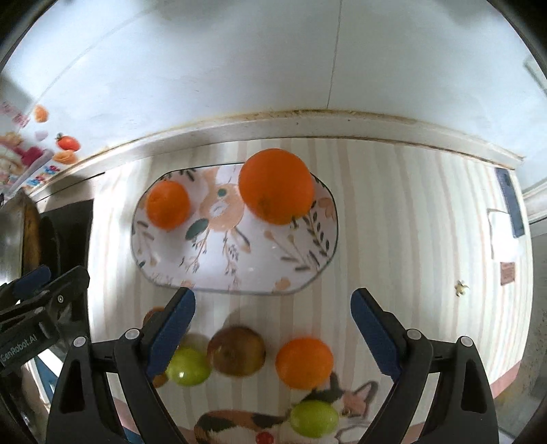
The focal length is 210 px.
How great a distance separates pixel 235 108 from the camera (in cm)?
24.4

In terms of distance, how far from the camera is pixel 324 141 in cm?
28.5

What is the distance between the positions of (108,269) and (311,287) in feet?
1.095

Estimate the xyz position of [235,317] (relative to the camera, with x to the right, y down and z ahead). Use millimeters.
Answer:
(-46, 108, 250)

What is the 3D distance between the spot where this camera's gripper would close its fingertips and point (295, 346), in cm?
11.6

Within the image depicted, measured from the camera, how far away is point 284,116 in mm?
253

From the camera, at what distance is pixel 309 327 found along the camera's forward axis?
23.8 cm

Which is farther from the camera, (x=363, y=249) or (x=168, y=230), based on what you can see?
(x=168, y=230)

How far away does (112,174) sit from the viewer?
32.1 cm

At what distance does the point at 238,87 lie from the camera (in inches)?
8.18

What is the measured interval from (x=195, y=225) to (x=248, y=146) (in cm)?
13.9

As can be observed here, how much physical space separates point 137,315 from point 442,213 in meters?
0.496

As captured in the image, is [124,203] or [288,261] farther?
[124,203]

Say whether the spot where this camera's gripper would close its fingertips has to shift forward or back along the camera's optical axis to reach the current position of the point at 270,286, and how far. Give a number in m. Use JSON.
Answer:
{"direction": "forward", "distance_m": 0.104}

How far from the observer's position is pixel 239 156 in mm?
294

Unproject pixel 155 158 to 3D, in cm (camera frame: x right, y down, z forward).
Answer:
(-20.2, -12.9, 31.2)

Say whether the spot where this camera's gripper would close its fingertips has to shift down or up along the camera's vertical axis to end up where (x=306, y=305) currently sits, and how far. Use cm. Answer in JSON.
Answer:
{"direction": "down", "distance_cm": 5.2}

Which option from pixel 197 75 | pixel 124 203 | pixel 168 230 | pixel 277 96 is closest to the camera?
pixel 197 75

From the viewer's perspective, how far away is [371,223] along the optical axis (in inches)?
10.08

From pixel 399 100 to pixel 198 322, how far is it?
1.323 feet

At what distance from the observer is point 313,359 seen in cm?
18.9

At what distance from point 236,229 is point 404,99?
11.42 inches

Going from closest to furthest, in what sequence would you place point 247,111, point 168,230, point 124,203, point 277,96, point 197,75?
point 197,75 < point 277,96 < point 247,111 < point 168,230 < point 124,203

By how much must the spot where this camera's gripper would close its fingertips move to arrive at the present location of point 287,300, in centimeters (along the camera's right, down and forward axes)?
(1.8, 4.6, 11.9)

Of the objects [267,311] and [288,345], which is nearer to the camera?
[288,345]

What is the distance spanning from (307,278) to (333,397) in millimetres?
179

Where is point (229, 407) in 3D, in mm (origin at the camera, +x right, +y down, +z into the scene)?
(-60, 251, 222)
